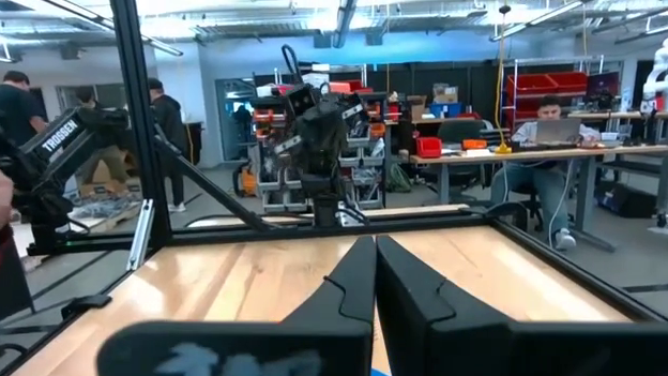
point column 214, row 169 vs point column 403, row 178 closest: point column 403, row 178
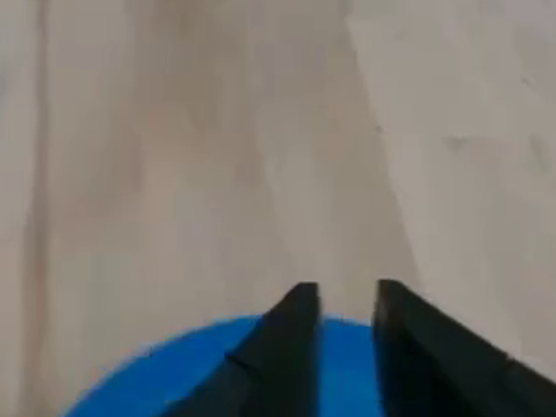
point column 191, row 180 vs point column 225, row 30 closest: point column 191, row 180
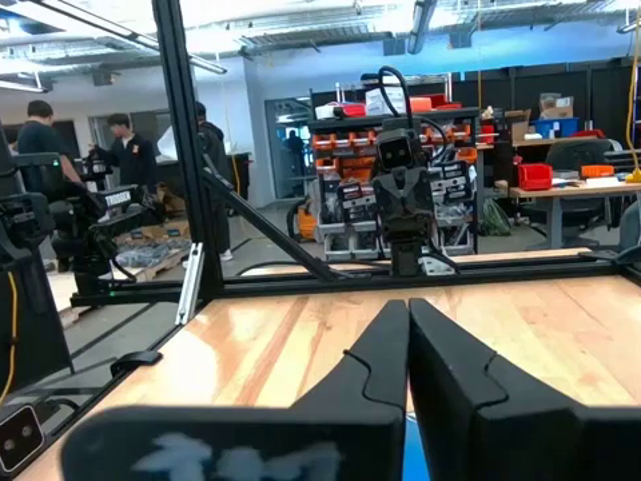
point column 596, row 281 vs point column 86, row 128 closest: point column 596, row 281
